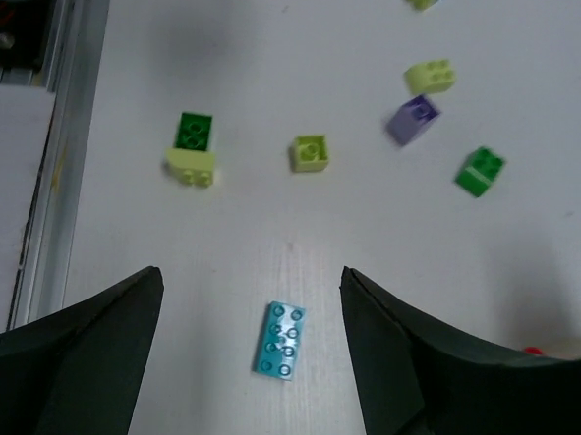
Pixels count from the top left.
Drawing a vertical divider line midway between the purple lego seen at (414, 118) and the blue brick seen at (282, 329), which side of it is the purple lego seen at (414, 118) on, left or right?
A: right B: left
Answer:
A: right
Swiping the purple lego seen at (414, 118) toward the gripper: right or left, from the camera's view?
A: right B: left
Answer:
B: left
Would the purple lego seen at (414, 118) have a bigger row number than the blue brick seen at (282, 329) in an image array where row 0 is the top?
A: yes B: no
Answer:
B: no
